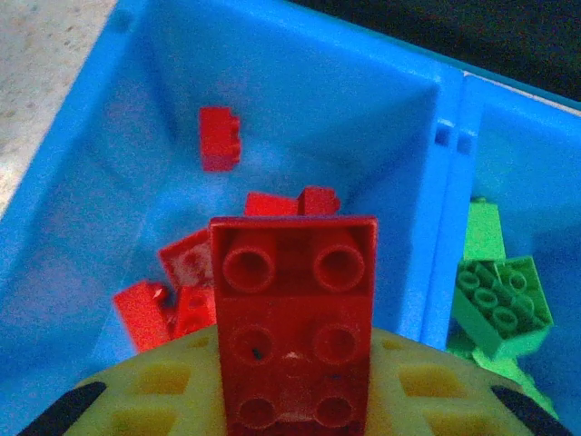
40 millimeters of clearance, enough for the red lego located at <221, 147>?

Yep.

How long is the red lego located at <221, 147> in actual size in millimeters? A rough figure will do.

~41 millimeters.

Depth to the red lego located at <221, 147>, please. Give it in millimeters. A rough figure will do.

~217 millimeters.

